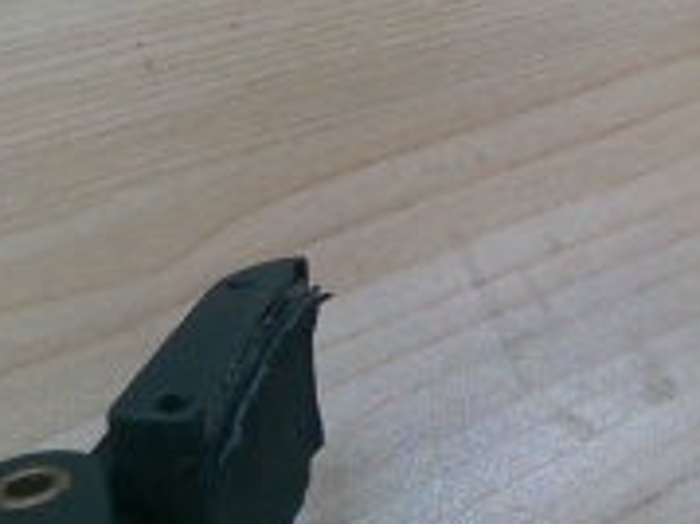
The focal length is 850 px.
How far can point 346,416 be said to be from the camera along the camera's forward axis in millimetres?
138

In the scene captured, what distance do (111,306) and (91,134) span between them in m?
0.037

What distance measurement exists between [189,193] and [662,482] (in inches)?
3.80

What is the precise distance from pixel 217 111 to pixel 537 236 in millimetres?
66

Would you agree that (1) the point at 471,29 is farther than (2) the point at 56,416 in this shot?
Yes

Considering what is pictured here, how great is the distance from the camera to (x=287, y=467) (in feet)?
0.295

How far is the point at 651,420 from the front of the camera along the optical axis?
0.442 ft

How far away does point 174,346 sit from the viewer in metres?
0.083

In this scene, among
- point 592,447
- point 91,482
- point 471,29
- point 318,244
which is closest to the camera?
point 91,482

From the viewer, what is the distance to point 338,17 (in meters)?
0.179

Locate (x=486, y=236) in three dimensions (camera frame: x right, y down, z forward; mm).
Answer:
(25, -5, 153)

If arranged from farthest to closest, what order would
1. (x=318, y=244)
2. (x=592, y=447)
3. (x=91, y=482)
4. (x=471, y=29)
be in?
(x=471, y=29), (x=318, y=244), (x=592, y=447), (x=91, y=482)

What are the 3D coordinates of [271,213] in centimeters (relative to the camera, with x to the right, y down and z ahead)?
(-1.3, -0.9, 15.7)

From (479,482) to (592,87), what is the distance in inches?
3.30

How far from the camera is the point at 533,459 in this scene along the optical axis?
133 mm

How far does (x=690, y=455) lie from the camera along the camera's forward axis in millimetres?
132

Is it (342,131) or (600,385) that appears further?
(342,131)

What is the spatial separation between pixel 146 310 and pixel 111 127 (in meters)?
0.040

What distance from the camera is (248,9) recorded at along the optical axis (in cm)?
18.0

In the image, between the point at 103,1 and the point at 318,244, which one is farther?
the point at 103,1

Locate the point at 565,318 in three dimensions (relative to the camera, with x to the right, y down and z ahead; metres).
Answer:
(0.038, 0.010, 0.144)

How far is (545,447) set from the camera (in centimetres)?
13.4

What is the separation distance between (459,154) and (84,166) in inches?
2.72
